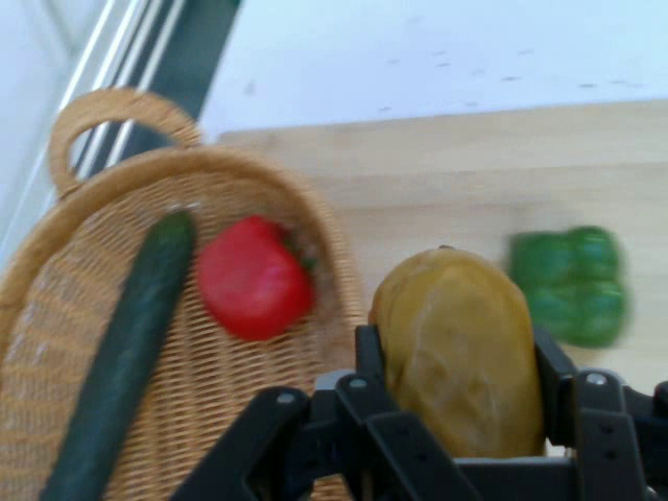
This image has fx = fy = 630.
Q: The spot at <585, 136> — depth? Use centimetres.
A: 42.5 cm
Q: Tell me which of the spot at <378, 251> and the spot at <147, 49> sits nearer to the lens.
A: The spot at <378, 251>
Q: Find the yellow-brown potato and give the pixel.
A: <459, 351>
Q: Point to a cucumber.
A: <120, 359>
